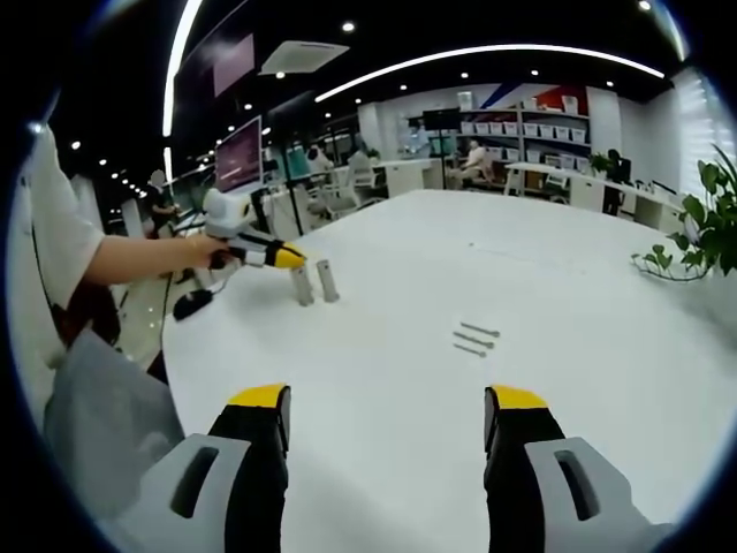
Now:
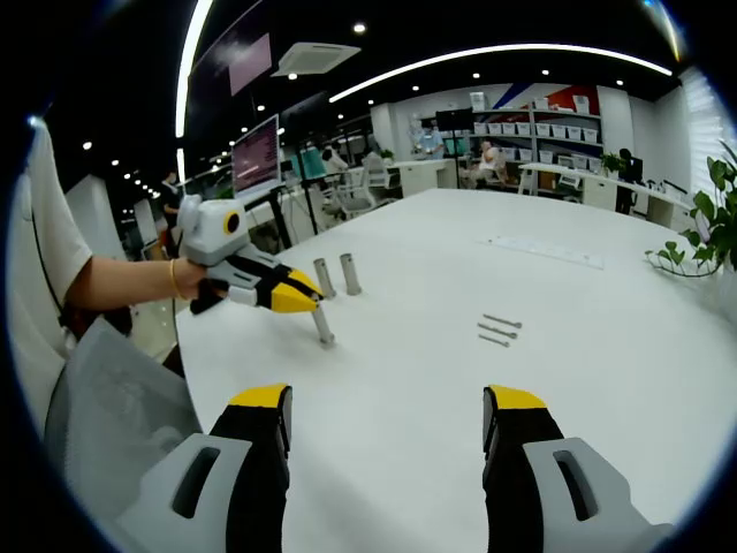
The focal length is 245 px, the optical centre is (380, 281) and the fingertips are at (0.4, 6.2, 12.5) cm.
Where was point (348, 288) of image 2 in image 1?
[325, 295]
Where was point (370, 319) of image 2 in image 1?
[349, 325]
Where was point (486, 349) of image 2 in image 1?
[462, 358]
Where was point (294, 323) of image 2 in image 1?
[276, 327]
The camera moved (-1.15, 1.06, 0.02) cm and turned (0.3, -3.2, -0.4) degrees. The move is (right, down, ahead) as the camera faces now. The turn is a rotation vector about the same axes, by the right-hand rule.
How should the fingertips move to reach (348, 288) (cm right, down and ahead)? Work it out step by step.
Match in image 1: (325, 295)
Lens distortion: small
Corrected for the turn = (325, 295) rotated by (-0.3, 3.2, 0.4) degrees = (339, 296)
Parallax in x = 339 - 348 = -9 px, too small to triangulate
Estimated depth ~ 38.3 cm
Right of the camera = (x - centre x) * depth / focal length = (348 - 380) * 38.3 / 245 = -5.0 cm
Down from the camera = (y - centre y) * depth / focal length = (288 - 281) * 38.3 / 245 = 1.1 cm
From the fingertips = (right, down, depth) - fingertips = (-5.0, 1.1, 38.3) - (0.4, 6.2, 12.5) = (-5.4, -5.1, 25.8) cm
Between the fingers? no
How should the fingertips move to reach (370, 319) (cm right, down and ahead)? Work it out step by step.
Match in image 1: (349, 325)
Lens distortion: small
Corrected for the turn = (349, 325) rotated by (-0.3, 3.2, 0.4) degrees = (362, 326)
Parallax in x = 362 - 370 = -8 px, too small to triangulate
Estimated depth ~ 32.4 cm
Right of the camera = (x - centre x) * depth / focal length = (370 - 380) * 32.4 / 245 = -1.3 cm
Down from the camera = (y - centre y) * depth / focal length = (319 - 281) * 32.4 / 245 = 5.0 cm
From the fingertips = (right, down, depth) - fingertips = (-1.3, 5.0, 32.4) - (0.4, 6.2, 12.5) = (-1.7, -1.2, 19.9) cm
Between the fingers? no
